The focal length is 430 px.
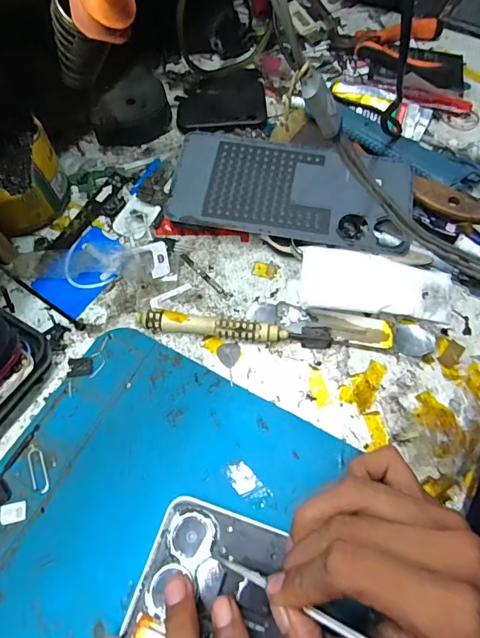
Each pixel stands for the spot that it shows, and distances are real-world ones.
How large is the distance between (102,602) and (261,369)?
138mm

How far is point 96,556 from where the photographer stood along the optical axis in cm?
22.4

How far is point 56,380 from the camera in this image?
26.3 centimetres

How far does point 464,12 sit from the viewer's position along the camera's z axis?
42.1 centimetres

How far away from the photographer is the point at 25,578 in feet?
0.730

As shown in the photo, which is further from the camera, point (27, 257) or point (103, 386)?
point (27, 257)

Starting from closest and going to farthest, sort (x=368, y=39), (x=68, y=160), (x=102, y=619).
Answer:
(x=102, y=619), (x=68, y=160), (x=368, y=39)

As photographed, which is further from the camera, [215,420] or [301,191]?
[301,191]

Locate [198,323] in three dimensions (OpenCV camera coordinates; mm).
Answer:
(-25, 2, 263)

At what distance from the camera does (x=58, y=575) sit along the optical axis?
22.2 cm

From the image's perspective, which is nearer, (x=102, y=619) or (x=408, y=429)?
(x=102, y=619)

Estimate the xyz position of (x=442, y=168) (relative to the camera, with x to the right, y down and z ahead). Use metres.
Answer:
(0.148, -0.110, 0.305)

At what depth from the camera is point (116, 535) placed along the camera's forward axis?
22.8cm

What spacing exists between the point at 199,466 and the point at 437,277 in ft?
0.602

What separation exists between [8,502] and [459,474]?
0.237 meters

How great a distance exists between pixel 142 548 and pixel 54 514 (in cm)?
4.9

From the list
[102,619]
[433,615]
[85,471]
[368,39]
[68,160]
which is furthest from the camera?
[368,39]

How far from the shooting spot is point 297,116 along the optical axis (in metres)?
0.337

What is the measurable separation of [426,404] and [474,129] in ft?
0.818

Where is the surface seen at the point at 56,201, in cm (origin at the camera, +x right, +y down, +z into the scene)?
(-12.7, -8.2, 30.1)

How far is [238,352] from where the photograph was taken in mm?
268

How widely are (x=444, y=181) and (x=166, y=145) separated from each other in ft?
0.704

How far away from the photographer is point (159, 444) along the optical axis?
0.802 ft
